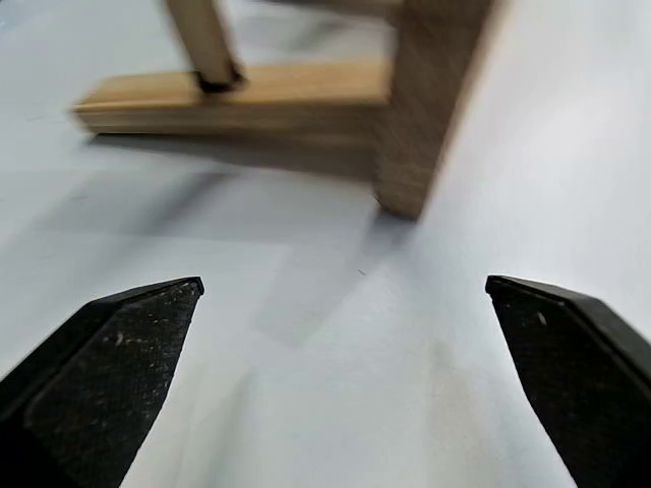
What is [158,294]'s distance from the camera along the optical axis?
7.8cm

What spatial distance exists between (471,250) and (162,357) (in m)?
0.12

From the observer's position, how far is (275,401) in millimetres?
109

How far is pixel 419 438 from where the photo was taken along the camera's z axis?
99 mm

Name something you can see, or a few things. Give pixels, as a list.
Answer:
- crossbar (209, 42)

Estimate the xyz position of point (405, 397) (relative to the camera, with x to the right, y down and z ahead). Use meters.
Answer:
(0.024, 0.046, 0.105)

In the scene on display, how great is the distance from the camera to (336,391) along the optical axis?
4.28 inches

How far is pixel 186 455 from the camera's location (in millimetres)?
101

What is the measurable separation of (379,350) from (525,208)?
0.09 meters

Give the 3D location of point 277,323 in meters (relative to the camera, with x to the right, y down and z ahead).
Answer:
(-0.023, 0.024, 0.124)

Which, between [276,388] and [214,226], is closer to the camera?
[276,388]

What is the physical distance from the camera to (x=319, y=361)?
0.376 feet

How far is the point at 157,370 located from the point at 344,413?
0.199 feet

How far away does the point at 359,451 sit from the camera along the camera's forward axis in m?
0.10

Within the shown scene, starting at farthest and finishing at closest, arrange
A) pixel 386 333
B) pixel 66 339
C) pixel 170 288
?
pixel 386 333, pixel 170 288, pixel 66 339

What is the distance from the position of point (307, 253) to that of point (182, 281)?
59mm

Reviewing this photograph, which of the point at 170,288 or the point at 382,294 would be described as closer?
the point at 170,288

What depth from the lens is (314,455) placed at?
0.327ft
